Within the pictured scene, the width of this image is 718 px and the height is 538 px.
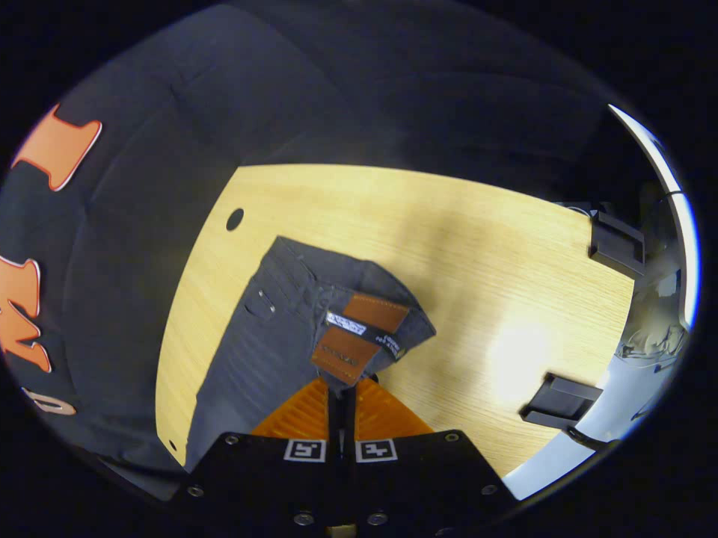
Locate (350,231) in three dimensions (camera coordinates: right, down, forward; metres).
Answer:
(-0.010, -0.054, 0.300)

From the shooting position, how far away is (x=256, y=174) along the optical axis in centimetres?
46.0

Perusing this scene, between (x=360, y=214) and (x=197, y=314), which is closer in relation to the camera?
(x=360, y=214)

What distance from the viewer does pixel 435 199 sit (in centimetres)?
26.8

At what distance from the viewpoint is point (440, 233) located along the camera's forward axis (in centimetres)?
25.2

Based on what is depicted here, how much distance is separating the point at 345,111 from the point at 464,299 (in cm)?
64.0

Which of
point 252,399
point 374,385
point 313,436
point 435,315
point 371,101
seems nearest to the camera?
point 313,436

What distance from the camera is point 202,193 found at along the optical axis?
45.3cm

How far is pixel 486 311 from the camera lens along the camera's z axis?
207 mm

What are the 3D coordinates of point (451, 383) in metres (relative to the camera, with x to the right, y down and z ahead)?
(0.093, 0.125, 0.196)

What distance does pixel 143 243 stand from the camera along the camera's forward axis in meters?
0.356

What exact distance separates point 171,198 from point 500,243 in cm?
59.3

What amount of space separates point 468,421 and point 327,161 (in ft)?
2.612

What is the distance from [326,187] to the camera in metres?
0.346

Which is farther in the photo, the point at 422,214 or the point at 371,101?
the point at 371,101

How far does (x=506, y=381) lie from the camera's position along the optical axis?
6.86 inches

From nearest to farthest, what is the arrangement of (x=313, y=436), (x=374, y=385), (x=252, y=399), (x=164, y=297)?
(x=313, y=436), (x=374, y=385), (x=252, y=399), (x=164, y=297)

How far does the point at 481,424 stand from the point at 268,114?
781 mm

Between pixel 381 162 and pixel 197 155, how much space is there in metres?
0.574

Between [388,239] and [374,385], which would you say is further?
[388,239]

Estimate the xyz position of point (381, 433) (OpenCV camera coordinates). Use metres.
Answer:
(0.011, 0.074, 0.075)

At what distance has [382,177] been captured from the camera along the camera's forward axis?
31.0 cm

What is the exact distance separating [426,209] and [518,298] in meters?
0.153
